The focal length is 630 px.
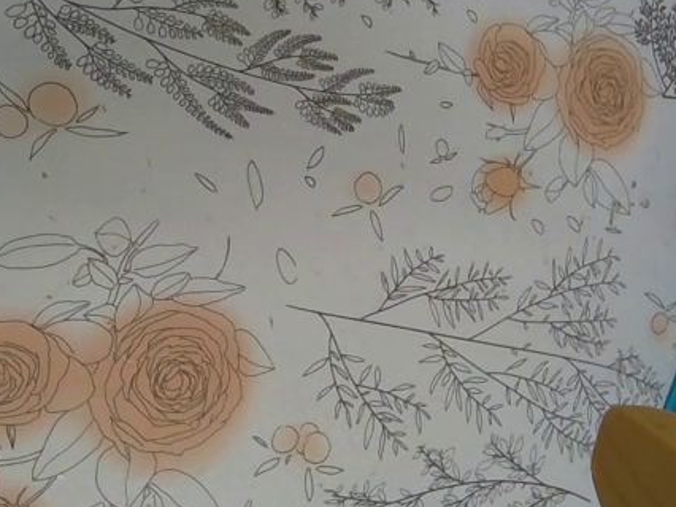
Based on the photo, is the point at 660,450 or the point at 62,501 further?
the point at 62,501

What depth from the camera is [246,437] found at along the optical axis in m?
0.18

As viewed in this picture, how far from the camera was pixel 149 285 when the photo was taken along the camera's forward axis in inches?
6.34

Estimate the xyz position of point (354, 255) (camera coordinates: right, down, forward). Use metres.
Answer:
(0.005, 0.000, 0.187)

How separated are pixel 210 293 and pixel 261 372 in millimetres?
27

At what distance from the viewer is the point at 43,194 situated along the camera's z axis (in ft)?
0.48

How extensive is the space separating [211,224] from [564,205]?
123 mm

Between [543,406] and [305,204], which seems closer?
[305,204]

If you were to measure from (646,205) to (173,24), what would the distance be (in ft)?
0.59

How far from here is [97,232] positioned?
0.15 meters

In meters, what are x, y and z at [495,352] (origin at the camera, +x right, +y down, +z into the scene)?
(0.051, 0.032, 0.213)

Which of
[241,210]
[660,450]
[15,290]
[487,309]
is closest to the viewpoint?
[660,450]

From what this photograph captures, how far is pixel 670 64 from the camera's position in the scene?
0.775ft

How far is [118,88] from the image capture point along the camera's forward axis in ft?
0.50

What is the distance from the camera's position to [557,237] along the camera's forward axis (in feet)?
0.72

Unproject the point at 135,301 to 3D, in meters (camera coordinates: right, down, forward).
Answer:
(-0.053, 0.012, 0.160)

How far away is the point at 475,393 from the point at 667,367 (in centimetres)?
8.8

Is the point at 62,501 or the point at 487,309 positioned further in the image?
the point at 487,309

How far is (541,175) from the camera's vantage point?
0.21 meters

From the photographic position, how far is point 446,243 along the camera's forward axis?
0.20 meters

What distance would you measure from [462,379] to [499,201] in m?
0.06

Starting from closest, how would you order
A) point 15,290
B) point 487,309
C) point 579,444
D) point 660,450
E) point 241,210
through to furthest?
point 660,450 → point 15,290 → point 241,210 → point 487,309 → point 579,444
